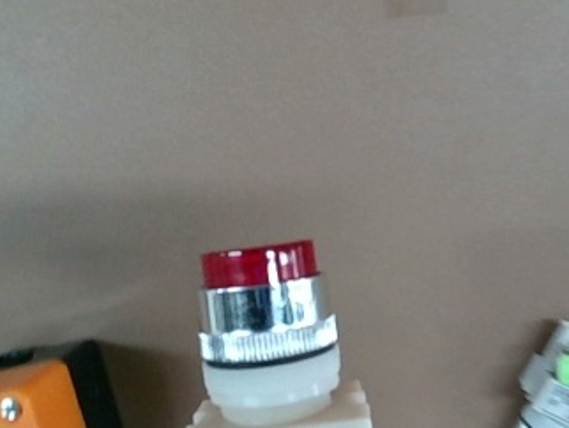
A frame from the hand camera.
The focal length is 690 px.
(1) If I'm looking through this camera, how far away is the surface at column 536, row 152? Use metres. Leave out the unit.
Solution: 0.269
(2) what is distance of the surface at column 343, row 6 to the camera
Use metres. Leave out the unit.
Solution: 0.272
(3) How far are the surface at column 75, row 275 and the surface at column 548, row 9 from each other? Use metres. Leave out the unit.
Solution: 0.221
